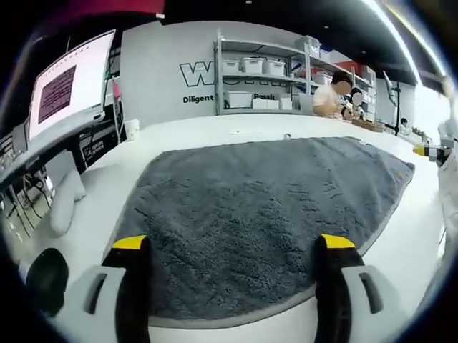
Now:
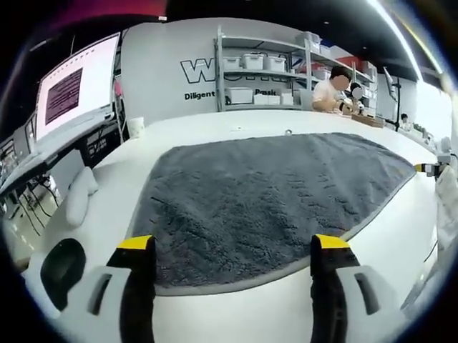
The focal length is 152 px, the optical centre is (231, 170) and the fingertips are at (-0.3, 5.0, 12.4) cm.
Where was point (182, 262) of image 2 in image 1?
[163, 291]
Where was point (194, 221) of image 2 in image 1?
[179, 241]
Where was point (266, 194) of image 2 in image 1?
[266, 208]
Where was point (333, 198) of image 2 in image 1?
[341, 210]
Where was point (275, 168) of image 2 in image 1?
[275, 176]
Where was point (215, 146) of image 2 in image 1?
[210, 151]
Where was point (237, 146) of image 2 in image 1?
[234, 151]
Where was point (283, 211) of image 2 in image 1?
[287, 230]
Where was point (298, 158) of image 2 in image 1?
[299, 165]
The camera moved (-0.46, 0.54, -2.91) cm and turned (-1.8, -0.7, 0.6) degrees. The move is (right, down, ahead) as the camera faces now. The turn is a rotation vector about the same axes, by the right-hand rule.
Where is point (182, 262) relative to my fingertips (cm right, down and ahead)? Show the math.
In image 1: (163, 291)
Lens distortion: too large to triangulate
Depth ≈ 10.5 cm
Right of the camera ≈ -4.2 cm
Down from the camera ≈ 7.7 cm
Offset = (right, down, depth) - fingertips = (-4.2, 7.7, 10.5) - (-0.3, 5.0, 12.4) = (-3.9, 2.7, -1.9) cm
Between the fingers? no
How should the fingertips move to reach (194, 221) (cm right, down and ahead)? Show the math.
In image 1: (179, 241)
Lens distortion: too large to triangulate
Depth ≈ 14.9 cm
Right of the camera ≈ -3.9 cm
Down from the camera ≈ 5.3 cm
Offset = (right, down, depth) - fingertips = (-3.9, 5.3, 14.9) - (-0.3, 5.0, 12.4) = (-3.6, 0.3, 2.5) cm
Between the fingers? no
